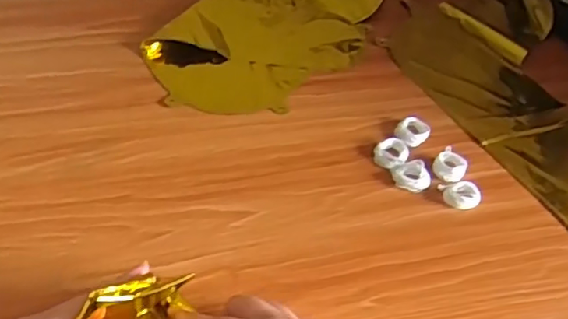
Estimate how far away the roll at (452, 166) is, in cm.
53.0
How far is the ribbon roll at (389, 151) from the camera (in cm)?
53.7
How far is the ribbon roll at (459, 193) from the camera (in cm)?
50.9
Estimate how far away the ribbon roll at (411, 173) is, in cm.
51.9
